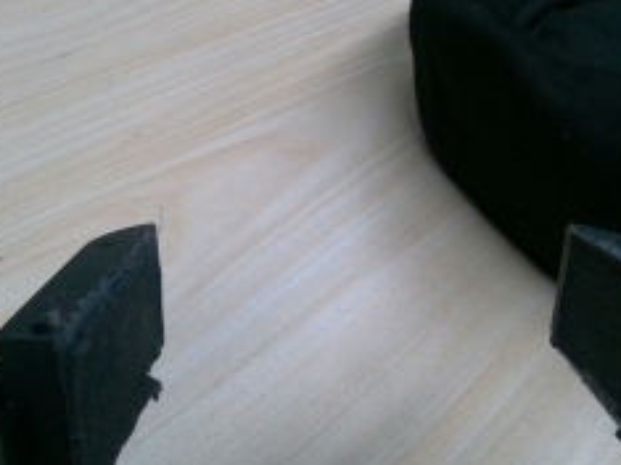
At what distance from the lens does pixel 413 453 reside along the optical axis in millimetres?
154

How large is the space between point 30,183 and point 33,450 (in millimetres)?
147

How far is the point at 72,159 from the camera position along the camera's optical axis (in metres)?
0.205

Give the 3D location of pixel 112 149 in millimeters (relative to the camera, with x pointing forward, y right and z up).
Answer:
(210, -73, 31)

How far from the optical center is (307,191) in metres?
0.207

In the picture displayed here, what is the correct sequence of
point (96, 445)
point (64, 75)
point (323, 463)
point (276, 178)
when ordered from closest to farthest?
1. point (96, 445)
2. point (323, 463)
3. point (276, 178)
4. point (64, 75)

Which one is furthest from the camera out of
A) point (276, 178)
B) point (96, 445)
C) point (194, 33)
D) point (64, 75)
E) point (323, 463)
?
point (194, 33)

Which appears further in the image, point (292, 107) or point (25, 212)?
point (292, 107)

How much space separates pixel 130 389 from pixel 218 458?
0.226 ft

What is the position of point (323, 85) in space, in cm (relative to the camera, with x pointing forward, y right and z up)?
(24.5, 0.6, 6.3)

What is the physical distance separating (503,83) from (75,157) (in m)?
0.148

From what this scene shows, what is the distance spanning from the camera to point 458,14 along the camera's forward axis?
18.4cm

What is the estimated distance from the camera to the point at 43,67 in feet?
0.769

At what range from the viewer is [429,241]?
198 mm

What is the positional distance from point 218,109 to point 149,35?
0.191 ft

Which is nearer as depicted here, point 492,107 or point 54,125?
point 492,107

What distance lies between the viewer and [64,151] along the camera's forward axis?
0.207 meters

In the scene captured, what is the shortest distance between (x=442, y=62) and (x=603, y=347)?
0.428 ft

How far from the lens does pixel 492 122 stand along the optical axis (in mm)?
182

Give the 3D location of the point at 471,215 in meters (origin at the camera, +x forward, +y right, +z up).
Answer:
(0.207, 0.058, 0.006)

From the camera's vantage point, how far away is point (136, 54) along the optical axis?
0.246 m

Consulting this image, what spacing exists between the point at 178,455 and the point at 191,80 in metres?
0.153

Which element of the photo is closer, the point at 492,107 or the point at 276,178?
the point at 492,107
